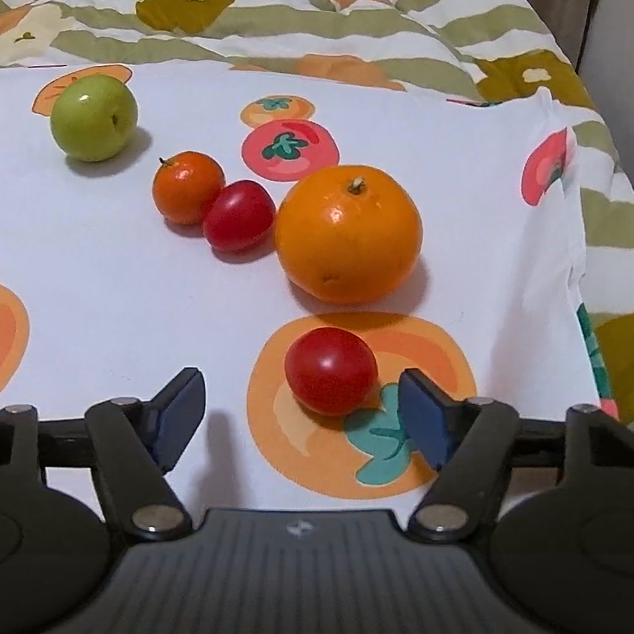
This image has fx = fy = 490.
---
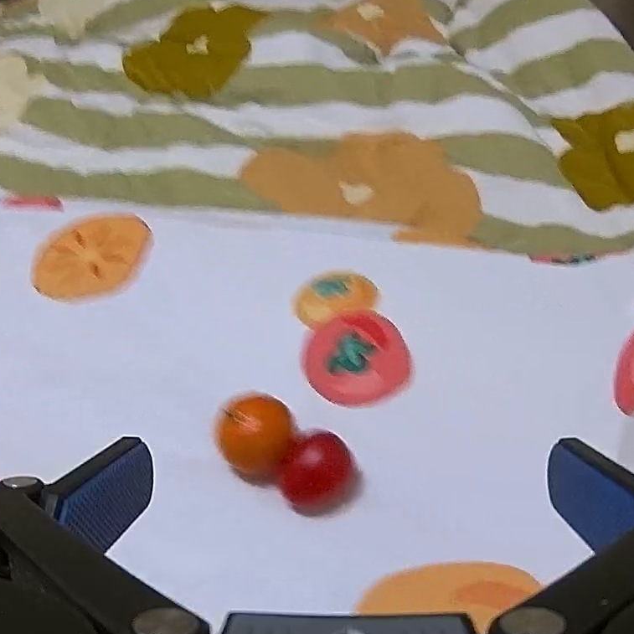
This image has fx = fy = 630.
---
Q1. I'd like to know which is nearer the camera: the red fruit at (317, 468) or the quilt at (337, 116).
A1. The red fruit

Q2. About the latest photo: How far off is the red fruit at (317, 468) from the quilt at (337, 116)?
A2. 62.1cm

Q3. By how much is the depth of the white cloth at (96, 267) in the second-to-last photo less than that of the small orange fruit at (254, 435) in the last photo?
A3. 4.4cm

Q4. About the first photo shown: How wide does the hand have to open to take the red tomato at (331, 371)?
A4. 3.3cm

